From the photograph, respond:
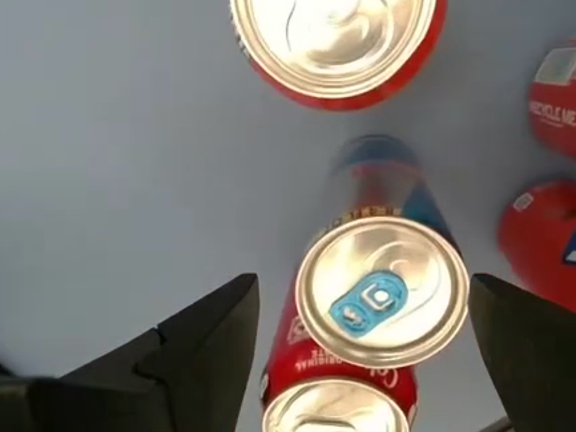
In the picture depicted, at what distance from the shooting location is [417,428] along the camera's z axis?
12.11 inches

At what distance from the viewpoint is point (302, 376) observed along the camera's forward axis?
156 millimetres

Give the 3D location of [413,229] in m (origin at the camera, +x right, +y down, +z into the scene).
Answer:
(0.037, 0.004, 0.124)

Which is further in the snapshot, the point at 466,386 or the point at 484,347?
the point at 466,386

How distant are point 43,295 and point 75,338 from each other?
0.130ft

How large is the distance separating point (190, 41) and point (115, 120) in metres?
0.066

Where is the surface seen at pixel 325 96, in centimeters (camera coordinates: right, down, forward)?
(1.1, -3.4, 12.1)

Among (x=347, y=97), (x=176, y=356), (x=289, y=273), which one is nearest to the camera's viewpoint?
(x=176, y=356)

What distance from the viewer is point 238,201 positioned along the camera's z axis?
0.891 ft

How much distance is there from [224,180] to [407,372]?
0.157 m

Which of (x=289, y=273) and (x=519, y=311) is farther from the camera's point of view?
(x=289, y=273)

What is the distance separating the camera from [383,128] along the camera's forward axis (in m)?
0.241

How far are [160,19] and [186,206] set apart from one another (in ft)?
0.353

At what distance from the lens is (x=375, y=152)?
24.1 cm

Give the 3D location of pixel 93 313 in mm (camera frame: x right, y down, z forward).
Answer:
(-138, 70, 320)

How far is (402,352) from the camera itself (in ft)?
0.439

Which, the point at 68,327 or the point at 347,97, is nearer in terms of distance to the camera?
the point at 347,97

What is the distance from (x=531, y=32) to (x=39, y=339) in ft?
1.260

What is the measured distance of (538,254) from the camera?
193mm

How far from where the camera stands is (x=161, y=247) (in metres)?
0.292

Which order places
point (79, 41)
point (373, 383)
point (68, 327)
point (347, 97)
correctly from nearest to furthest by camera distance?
point (347, 97) < point (373, 383) < point (79, 41) < point (68, 327)

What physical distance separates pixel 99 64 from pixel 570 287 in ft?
0.853

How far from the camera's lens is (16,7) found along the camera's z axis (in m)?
0.243
